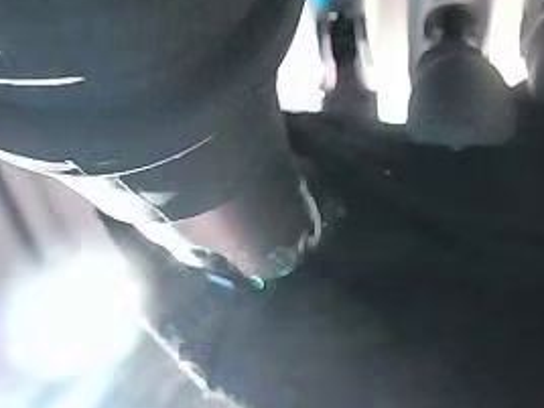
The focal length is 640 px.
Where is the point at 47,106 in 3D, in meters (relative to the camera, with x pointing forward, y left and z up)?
(0.073, 0.024, 0.011)

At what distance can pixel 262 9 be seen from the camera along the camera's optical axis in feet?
0.239

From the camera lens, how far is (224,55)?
71mm

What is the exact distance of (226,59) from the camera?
0.071 m

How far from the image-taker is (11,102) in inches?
2.89

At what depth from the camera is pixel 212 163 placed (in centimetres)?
8.4

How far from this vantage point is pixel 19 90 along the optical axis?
0.234 ft

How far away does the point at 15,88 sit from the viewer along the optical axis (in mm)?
71

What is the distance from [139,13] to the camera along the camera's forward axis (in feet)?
0.206

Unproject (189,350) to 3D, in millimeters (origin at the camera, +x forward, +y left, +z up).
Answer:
(117, 14, -26)

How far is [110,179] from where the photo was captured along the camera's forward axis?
0.088 meters

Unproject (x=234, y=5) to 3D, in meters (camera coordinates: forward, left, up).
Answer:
(0.068, 0.004, 0.021)
